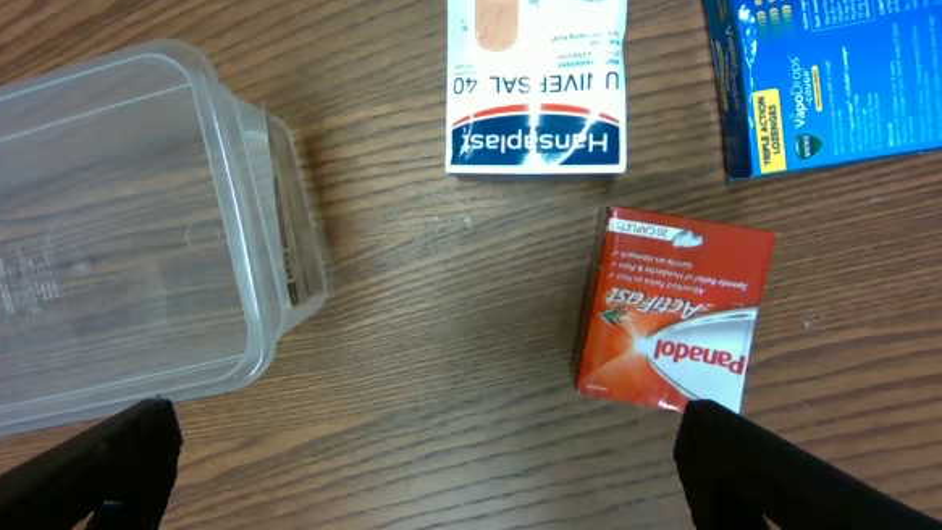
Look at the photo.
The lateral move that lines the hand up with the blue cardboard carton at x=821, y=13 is 16.5 cm to the right.
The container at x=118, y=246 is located 28.3 cm from the end effector's fingertips.
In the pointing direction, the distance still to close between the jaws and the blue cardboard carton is 16.3 cm.
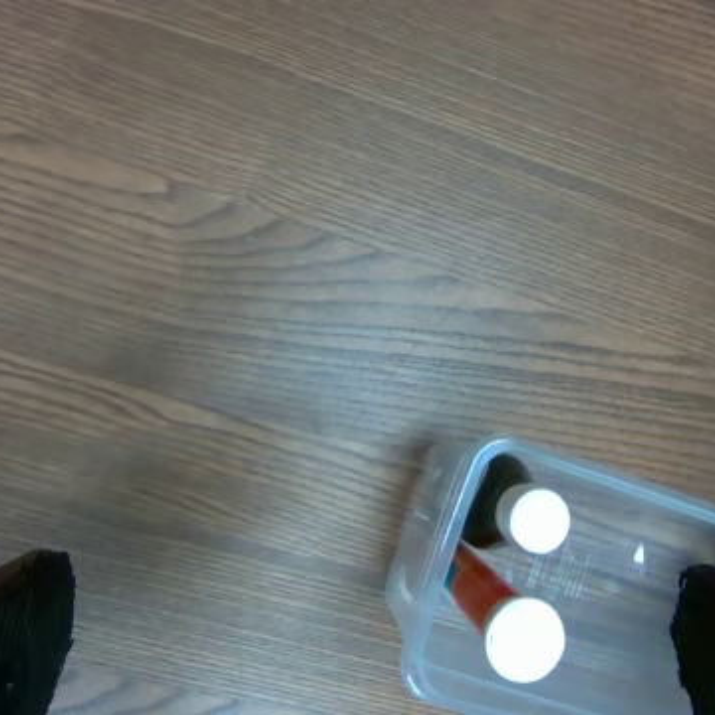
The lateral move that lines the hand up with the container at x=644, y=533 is 18.4 cm to the right.
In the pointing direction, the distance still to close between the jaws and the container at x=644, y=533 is 26.9 cm.
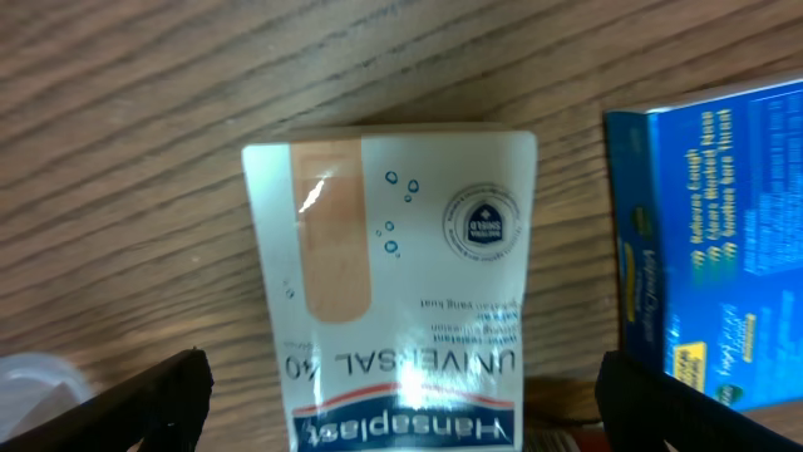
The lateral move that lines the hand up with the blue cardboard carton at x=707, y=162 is 9.0 cm to the right.
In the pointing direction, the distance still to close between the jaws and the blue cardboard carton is 4.4 cm.
